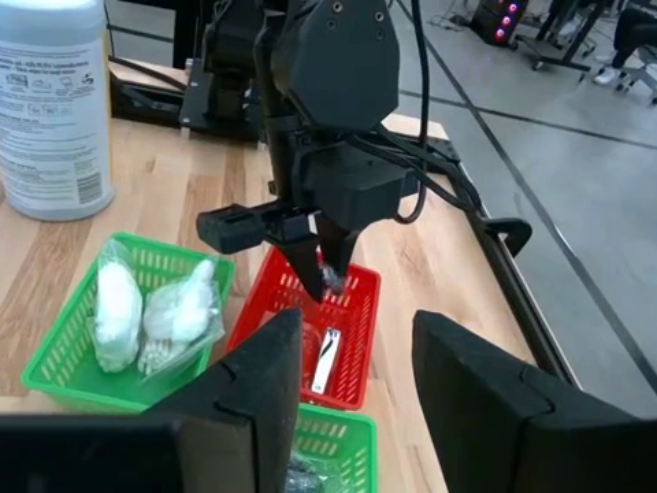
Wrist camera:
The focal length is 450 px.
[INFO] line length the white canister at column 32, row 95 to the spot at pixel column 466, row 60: 4.481m
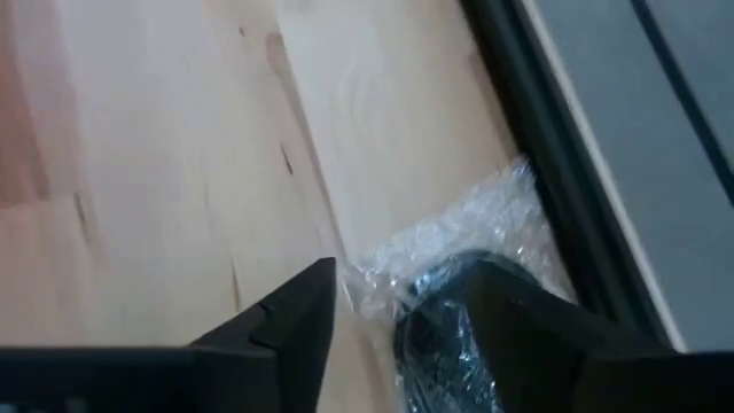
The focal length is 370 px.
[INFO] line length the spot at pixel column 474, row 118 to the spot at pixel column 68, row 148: 0.175m
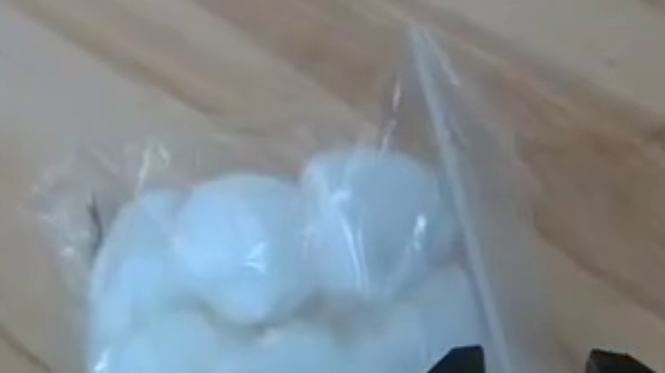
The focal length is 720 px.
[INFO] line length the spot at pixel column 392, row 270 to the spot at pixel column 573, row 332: 0.037m
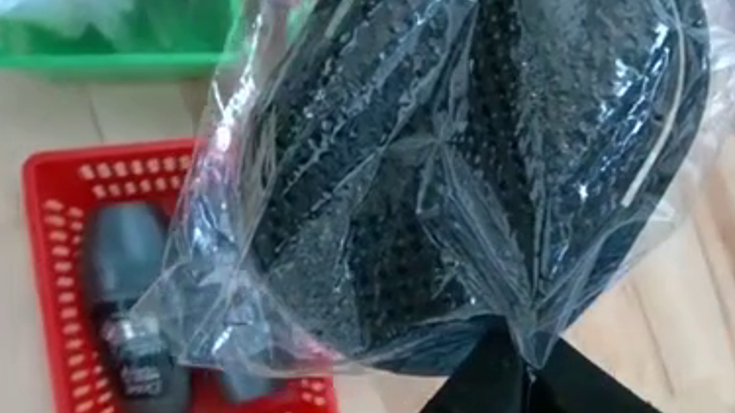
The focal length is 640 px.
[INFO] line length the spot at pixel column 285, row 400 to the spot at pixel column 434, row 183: 0.248m
